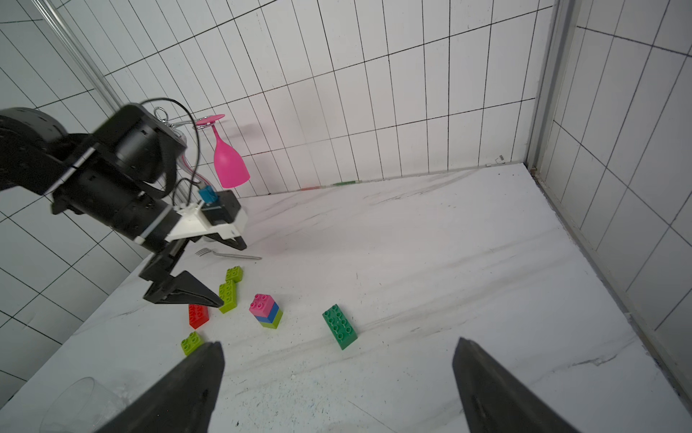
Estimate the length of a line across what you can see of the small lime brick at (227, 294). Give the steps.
True size ≈ 6.0 cm
Edge pixels: (227, 282), (227, 311)
Apparent size = 311 - 282 = 29 px
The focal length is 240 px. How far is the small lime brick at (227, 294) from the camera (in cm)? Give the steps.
Distance from the camera = focal length · true size / apparent size = 240 · 6.0 / 29 = 49.7 cm
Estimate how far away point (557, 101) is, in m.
0.523
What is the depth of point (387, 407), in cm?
32.5
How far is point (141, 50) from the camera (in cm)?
66.7
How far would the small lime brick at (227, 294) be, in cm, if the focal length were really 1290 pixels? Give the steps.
Distance from the camera = focal length · true size / apparent size = 1290 · 6.0 / 29 = 266.9 cm
